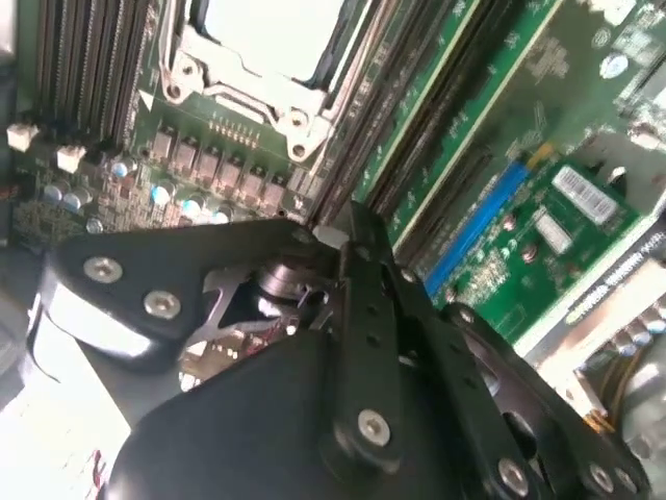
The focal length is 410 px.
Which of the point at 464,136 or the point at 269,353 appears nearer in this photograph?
the point at 269,353

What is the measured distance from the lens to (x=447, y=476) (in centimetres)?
6.9

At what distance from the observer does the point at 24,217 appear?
8.12 inches

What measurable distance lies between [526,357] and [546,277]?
2.8 cm

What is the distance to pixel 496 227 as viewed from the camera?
17.0 centimetres

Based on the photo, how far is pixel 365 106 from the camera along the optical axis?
6.48 inches

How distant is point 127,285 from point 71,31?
138 mm

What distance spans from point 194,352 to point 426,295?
0.134 m

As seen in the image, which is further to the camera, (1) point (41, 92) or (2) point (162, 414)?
(1) point (41, 92)

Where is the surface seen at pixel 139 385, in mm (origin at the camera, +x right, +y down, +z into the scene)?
(-33, 24, 72)

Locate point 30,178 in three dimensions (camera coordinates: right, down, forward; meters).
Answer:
(-0.143, -0.032, 0.194)

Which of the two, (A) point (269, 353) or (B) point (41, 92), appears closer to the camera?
(A) point (269, 353)

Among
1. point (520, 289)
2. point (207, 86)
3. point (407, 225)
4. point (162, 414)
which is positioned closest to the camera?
point (162, 414)

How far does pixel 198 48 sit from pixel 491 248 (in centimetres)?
13.9

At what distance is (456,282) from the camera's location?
18.3 centimetres

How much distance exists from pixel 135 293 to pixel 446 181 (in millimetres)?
141

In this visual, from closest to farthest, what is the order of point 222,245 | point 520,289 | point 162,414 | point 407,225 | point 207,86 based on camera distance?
point 162,414, point 222,245, point 520,289, point 207,86, point 407,225

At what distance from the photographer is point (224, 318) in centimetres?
10.4

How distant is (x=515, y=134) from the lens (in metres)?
0.168

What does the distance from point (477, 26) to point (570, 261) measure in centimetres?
8.8

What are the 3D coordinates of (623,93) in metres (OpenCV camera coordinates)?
(0.113, -0.059, 0.157)

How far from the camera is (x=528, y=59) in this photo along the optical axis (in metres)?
0.154

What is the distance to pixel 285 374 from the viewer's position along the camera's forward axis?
77 mm
